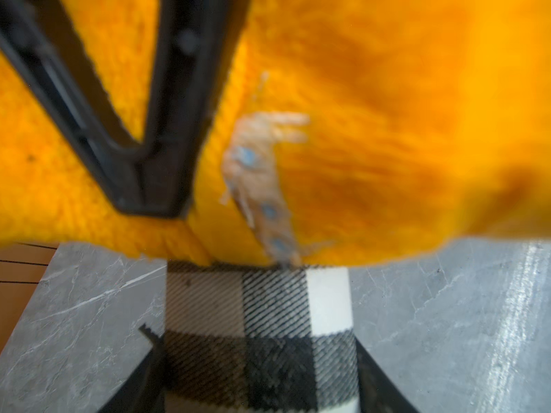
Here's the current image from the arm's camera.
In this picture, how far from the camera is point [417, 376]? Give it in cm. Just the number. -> 21.3
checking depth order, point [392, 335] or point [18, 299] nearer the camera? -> point [392, 335]
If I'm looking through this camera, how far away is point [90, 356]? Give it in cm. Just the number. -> 34.1
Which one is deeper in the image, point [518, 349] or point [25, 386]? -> point [25, 386]
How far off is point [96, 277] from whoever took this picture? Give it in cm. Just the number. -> 38.6
